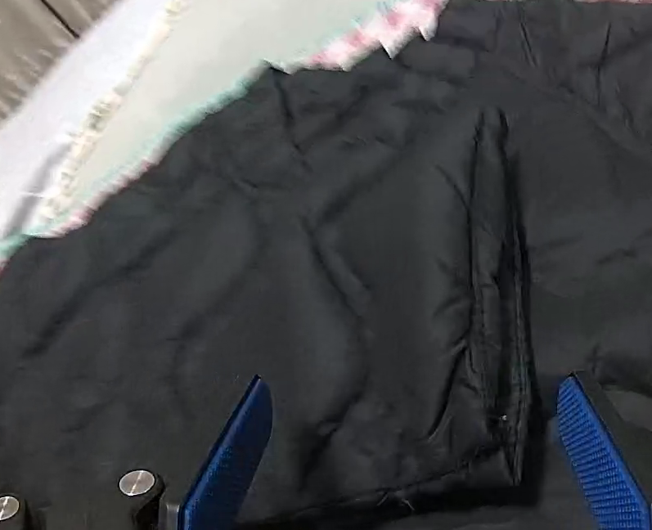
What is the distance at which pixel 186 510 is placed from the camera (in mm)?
70

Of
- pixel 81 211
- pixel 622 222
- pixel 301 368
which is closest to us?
pixel 622 222

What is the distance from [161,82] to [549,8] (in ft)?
1.33

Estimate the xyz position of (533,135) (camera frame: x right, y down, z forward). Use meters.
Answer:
(0.078, -0.050, 0.176)

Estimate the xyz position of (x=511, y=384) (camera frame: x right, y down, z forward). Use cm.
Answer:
(5.1, 3.4, 13.1)

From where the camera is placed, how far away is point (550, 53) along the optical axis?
0.643ft

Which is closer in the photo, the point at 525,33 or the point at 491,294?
the point at 491,294

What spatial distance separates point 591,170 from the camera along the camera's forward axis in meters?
0.15

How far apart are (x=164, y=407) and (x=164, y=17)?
0.64m

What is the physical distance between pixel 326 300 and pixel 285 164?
93 millimetres

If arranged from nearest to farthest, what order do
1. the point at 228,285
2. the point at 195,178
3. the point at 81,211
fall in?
the point at 228,285 → the point at 195,178 → the point at 81,211

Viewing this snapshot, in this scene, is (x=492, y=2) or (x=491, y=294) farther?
(x=492, y=2)

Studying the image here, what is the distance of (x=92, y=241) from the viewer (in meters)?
0.31

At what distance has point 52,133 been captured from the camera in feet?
2.06

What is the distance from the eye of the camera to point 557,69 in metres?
0.19

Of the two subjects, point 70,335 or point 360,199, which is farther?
point 70,335

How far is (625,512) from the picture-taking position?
65mm

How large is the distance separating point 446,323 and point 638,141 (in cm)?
9.4

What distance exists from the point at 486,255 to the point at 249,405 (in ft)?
0.29

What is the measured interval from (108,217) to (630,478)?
1.057 ft

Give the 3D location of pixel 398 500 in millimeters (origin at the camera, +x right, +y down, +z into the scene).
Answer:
(18, 67, 132)

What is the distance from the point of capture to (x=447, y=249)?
15.8 centimetres

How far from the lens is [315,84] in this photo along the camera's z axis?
0.28 meters
